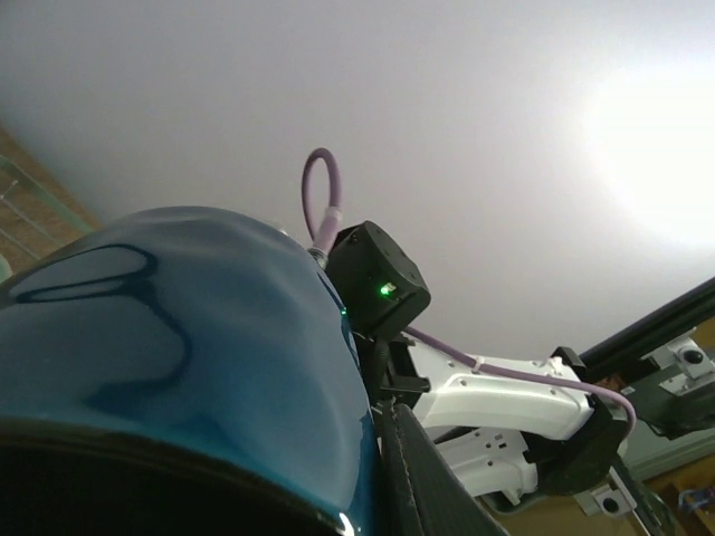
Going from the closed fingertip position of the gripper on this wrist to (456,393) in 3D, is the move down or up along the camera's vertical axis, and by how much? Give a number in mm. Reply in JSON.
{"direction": "down", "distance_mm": 62}

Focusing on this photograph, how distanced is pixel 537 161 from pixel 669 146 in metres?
0.194

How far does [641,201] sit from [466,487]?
520mm

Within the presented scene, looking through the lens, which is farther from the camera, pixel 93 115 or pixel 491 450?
pixel 93 115

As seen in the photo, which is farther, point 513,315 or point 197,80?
point 513,315

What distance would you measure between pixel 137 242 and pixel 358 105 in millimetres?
595

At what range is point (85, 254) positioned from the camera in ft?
0.283

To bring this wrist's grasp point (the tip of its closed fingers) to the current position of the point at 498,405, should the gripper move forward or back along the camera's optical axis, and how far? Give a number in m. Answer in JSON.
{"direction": "forward", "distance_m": 0.272}

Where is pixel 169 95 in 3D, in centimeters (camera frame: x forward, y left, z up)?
(63.6, 28.3, 25.9)

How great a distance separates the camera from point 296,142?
65.6cm

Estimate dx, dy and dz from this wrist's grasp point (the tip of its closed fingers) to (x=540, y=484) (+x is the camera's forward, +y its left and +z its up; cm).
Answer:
(33.2, -17.5, -17.4)

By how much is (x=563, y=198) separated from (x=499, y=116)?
0.163 meters

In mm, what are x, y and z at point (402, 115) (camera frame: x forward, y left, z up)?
(639, -59, 228)

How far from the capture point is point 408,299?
0.915 ft

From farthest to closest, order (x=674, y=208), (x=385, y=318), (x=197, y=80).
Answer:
1. (x=674, y=208)
2. (x=197, y=80)
3. (x=385, y=318)

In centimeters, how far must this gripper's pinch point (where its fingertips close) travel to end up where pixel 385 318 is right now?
18.9

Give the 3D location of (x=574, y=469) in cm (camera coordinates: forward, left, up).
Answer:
(40.8, -20.1, -18.6)

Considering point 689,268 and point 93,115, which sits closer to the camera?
point 93,115

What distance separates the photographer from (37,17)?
23.83 inches

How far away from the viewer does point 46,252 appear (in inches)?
20.96

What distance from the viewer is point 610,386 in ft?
2.541

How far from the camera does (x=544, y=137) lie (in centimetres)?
64.4

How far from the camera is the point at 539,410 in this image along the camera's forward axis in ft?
1.240

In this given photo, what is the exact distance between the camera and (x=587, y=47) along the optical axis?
1.967ft

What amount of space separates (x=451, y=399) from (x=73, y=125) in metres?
0.677

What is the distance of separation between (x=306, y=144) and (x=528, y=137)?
13.01 inches

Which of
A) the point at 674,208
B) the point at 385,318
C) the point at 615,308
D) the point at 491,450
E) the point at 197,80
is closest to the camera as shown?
the point at 385,318
